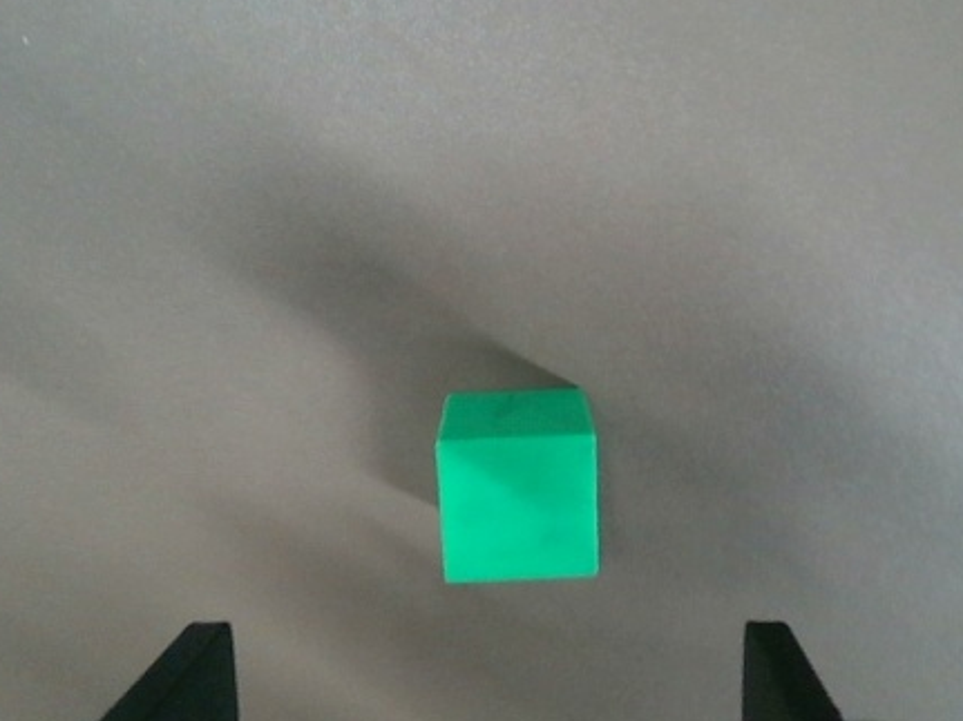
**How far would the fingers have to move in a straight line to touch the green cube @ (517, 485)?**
Approximately 38 millimetres.

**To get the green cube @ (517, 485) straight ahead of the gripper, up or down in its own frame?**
Up.

